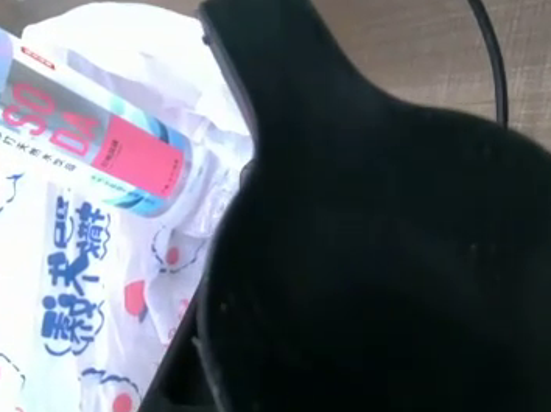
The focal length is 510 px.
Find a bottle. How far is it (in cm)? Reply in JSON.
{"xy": [5, 100], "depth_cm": 22.2}
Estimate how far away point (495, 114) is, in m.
0.228
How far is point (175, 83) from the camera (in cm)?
29.3
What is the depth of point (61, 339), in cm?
32.5
